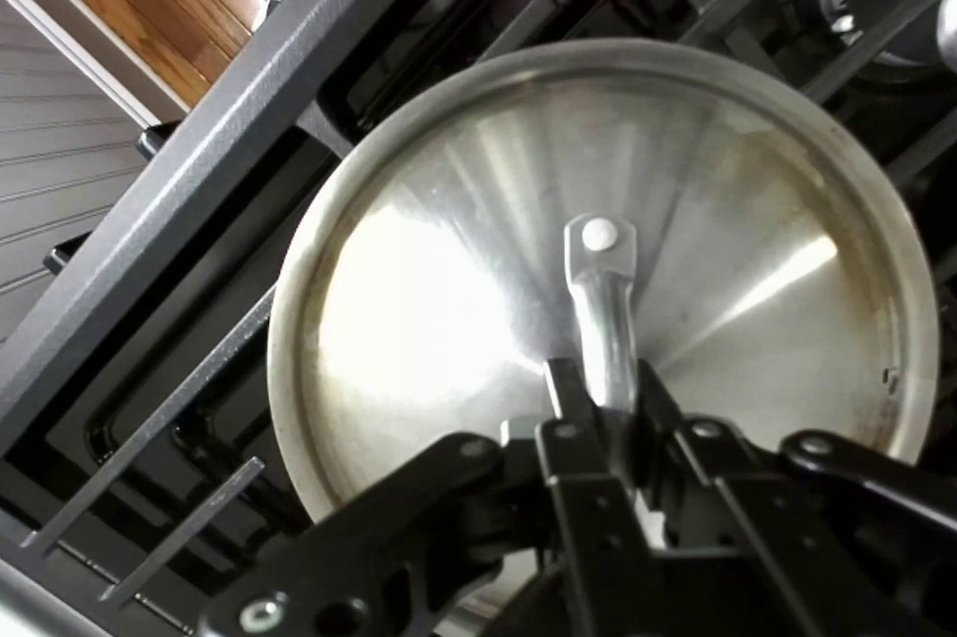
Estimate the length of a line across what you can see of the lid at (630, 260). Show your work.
Real size: about 17.5 cm
Opposite edges: (275, 296), (914, 233)
Apparent size = sqrt((914 - 275)^2 + (296 - 233)^2) = 642 px
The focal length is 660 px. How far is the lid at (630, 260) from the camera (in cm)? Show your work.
Depth = focal length * real size / apparent size = 660 * 17.5 / 642 = 18.0 cm
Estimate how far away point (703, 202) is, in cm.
17.5
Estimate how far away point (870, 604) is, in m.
0.075
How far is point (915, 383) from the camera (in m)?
0.178
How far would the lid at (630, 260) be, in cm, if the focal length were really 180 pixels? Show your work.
Depth = focal length * real size / apparent size = 180 * 17.5 / 642 = 4.9 cm
